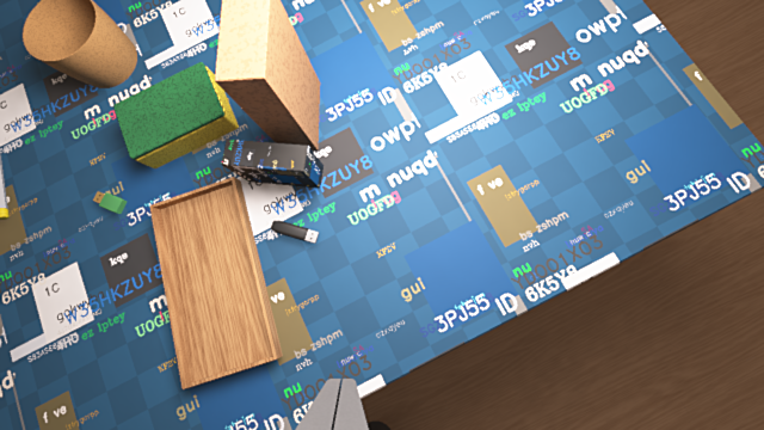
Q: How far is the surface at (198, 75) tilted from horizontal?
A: Roughly 1°.
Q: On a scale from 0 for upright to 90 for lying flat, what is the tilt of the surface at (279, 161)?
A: Roughly 90°.
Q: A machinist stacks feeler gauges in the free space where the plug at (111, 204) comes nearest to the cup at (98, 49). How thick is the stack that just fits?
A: Roughly 14 cm.
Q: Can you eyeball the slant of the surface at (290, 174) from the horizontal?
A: Roughly 89°.
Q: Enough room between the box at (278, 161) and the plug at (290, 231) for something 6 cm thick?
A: No.
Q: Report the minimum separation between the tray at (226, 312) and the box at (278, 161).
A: Roughly 1 cm.
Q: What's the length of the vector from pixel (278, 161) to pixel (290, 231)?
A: Roughly 8 cm.
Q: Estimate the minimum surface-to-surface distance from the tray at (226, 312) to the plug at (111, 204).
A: Roughly 4 cm.
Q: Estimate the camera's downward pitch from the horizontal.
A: Roughly 77°.
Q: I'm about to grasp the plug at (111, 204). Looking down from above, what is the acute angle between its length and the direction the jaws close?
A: Roughly 20°.
